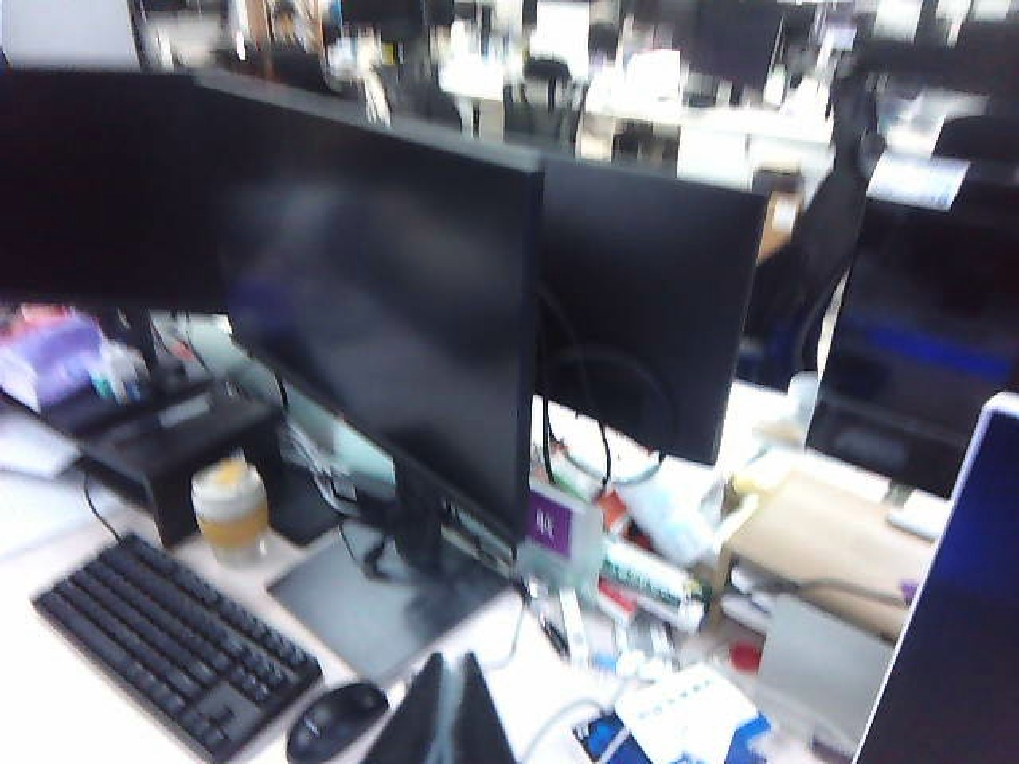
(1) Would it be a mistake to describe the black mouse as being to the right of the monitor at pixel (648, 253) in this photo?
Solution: Yes
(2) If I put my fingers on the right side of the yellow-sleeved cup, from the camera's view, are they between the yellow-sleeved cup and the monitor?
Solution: Yes
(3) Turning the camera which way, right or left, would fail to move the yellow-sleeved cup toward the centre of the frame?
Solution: Right
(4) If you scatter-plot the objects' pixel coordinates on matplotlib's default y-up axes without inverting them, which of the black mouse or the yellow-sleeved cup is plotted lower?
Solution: The yellow-sleeved cup
